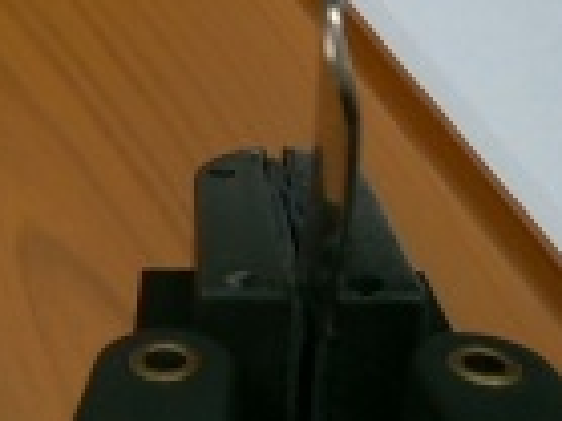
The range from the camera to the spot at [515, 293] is 24.6 centimetres.
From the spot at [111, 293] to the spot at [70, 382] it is 2.5 centimetres.
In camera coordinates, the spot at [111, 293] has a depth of 23.0 centimetres.
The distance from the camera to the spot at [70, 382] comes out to 21.8 centimetres.
